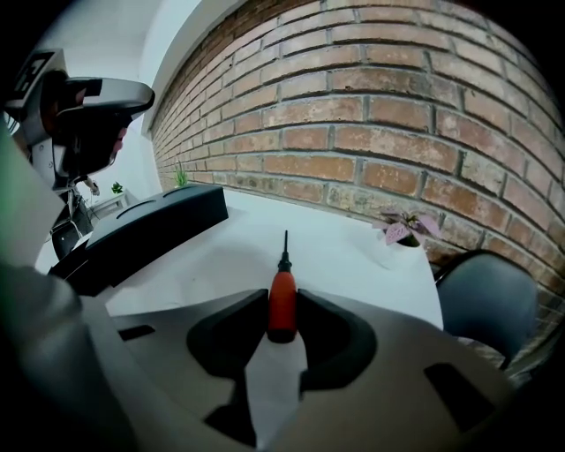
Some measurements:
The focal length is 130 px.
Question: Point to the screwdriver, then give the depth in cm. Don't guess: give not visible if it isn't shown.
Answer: column 283, row 304, 9.7 centimeters

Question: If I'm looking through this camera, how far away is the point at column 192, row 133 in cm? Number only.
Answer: 49.8

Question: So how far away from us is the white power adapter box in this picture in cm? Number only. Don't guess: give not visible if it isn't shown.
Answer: not visible

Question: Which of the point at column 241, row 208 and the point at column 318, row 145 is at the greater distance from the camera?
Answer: point at column 241, row 208

